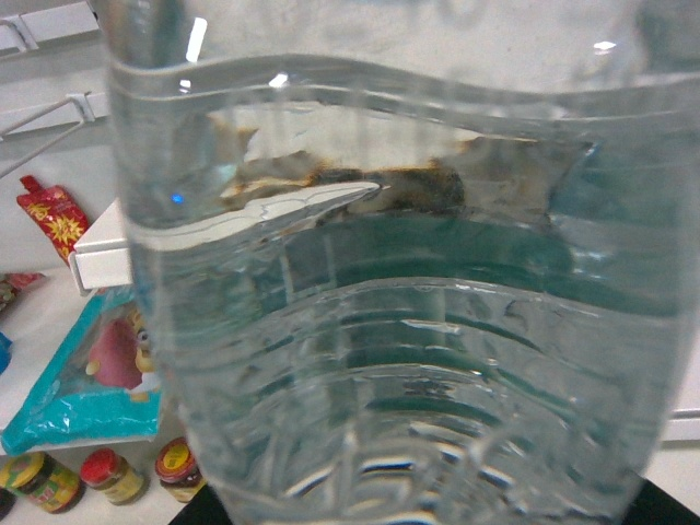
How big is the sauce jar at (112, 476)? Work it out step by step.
Actual span ≈ 11.0 cm
Opposite edges: (88, 458), (139, 497)
Span in the image = √((139 - 88)² + (497 - 458)²) = 64 px
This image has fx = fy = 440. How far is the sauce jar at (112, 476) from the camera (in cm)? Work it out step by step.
Distance = focal length · actual span / span in the image = 440 · 11.0 / 64 = 75.6 cm
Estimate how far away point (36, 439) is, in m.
0.490
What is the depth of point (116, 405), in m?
0.481
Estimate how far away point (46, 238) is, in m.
0.766
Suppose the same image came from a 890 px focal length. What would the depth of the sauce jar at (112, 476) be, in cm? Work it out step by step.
Distance = focal length · actual span / span in the image = 890 · 11.0 / 64 = 153.0 cm
